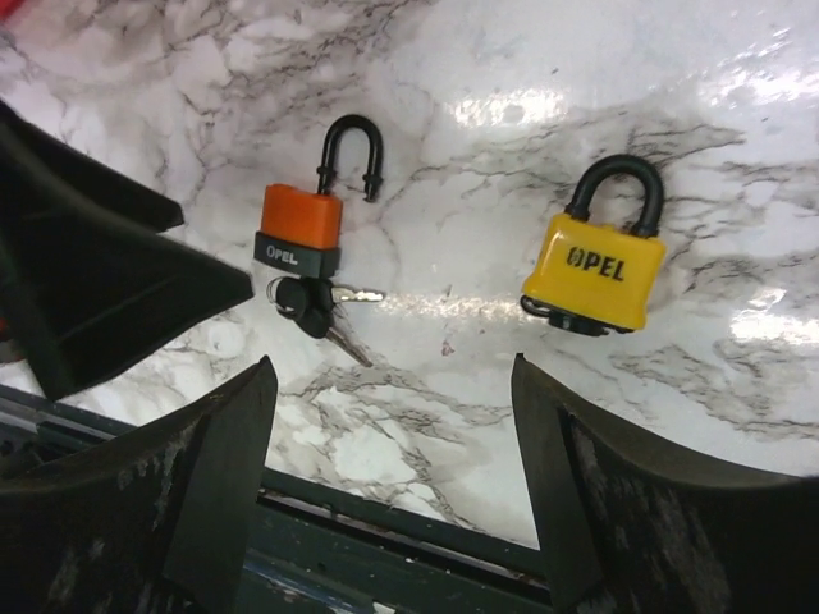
Input: Which direction, left or right, would the small yellow padlock at (590,284) need to go to end up on the other side of the marble as seen by the camera?
Output: left
Input: When adding a border on one side to centre the small yellow padlock at (590,284), which side gets the border, left or right?
Output: right
Input: Is the marble's pixel x-coordinate less than half the image width?
Output: yes
Input: Were the photo printed and hung upside down on a wall, which of the orange padlock at (297,239) or the marble would be seen nearer the ceiling?
Output: the orange padlock
